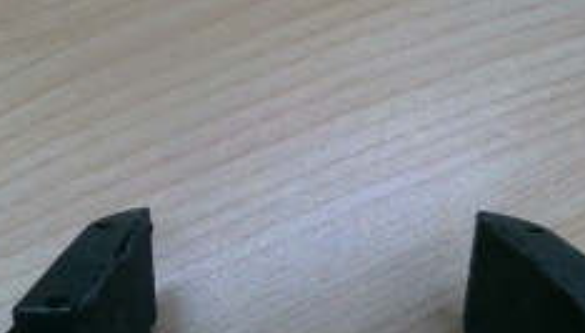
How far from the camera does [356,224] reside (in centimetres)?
11.8

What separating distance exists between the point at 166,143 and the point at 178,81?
0.066 feet

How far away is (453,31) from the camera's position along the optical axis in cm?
15.6

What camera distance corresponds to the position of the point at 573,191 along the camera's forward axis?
12.6 centimetres

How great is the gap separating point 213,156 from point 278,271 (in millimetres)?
33

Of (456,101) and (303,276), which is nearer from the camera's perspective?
(303,276)

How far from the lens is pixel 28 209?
116mm

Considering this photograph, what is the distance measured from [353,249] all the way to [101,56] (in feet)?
0.276

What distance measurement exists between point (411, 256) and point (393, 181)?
1.9cm

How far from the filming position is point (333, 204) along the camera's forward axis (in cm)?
12.1

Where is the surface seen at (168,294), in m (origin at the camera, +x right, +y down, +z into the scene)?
(-0.025, 0.026, 0.106)

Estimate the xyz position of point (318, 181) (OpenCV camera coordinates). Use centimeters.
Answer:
(0.6, 0.4, 12.4)

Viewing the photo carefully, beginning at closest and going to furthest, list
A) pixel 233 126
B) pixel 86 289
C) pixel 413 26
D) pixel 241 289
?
pixel 86 289, pixel 241 289, pixel 233 126, pixel 413 26

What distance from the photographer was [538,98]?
0.143 meters

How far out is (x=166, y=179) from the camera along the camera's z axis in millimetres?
122

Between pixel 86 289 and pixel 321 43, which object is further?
pixel 321 43

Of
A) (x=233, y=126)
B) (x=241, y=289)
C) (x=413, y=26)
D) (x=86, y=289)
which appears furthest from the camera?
(x=413, y=26)

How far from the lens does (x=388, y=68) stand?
0.479ft

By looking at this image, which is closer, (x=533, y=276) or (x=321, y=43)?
(x=533, y=276)

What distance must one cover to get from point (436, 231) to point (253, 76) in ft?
0.198

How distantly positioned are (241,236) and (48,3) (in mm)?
94

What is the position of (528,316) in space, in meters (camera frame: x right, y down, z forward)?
(0.033, 0.021, 0.077)

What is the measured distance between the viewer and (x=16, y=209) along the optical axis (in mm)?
116
